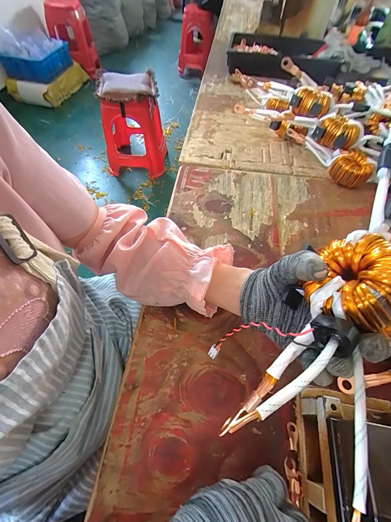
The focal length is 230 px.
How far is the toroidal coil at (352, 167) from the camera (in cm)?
45.9
